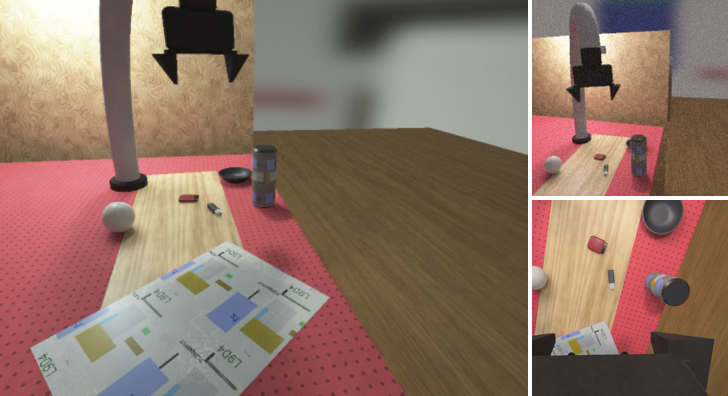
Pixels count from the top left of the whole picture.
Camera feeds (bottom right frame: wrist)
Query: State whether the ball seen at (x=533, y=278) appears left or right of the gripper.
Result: left
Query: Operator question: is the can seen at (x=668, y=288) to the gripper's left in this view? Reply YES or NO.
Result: NO
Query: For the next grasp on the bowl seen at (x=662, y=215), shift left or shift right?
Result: right
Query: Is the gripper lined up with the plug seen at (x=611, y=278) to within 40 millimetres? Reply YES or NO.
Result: YES
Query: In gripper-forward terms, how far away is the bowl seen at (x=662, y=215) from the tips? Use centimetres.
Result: 26.1
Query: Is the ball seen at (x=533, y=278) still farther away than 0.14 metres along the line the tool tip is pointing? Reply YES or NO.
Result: YES
